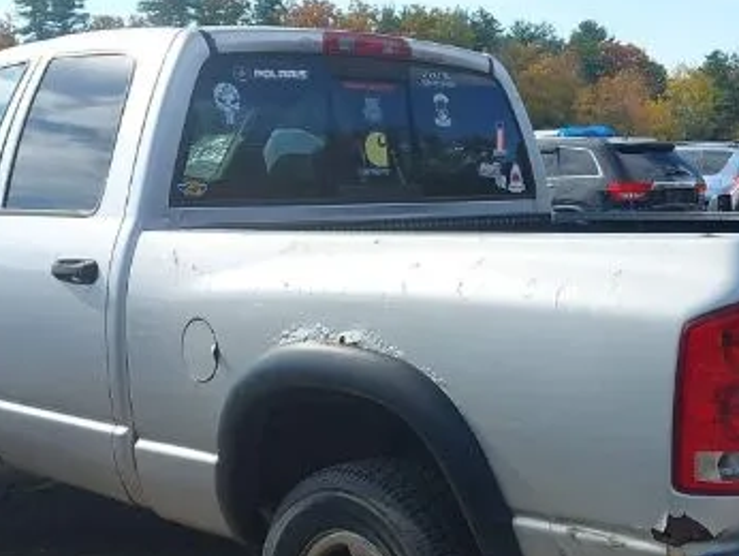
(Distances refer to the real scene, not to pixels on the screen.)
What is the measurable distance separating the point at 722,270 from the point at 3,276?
2815 mm

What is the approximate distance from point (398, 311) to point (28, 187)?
2009 mm

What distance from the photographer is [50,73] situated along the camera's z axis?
207 inches

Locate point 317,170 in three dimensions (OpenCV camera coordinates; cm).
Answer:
(-18, -37, 499)

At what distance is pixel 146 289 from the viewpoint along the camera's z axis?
441cm

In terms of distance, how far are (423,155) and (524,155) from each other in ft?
1.91

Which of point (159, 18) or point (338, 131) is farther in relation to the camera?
point (159, 18)

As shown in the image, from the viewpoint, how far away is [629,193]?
16.2 metres

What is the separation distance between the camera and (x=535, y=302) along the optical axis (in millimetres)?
3303

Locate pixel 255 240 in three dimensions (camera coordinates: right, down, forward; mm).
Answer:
(-322, -103, 4116)

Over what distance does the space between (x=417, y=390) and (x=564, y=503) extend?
0.48 m

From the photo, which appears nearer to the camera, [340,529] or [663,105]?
[340,529]

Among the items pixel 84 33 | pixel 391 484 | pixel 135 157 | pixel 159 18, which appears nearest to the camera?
pixel 391 484

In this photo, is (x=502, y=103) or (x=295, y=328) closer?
(x=295, y=328)

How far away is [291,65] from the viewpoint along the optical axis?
4.97m

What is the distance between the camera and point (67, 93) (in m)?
5.13

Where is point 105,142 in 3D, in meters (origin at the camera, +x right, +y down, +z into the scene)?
(-0.87, -0.44, 4.84)

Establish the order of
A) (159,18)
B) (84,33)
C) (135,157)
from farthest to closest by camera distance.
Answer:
(159,18) > (84,33) > (135,157)

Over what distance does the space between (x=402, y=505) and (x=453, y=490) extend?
0.20m

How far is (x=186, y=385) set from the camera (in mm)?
4272

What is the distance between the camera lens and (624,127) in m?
61.2

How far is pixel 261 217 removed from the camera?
4803mm

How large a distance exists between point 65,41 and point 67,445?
151 cm
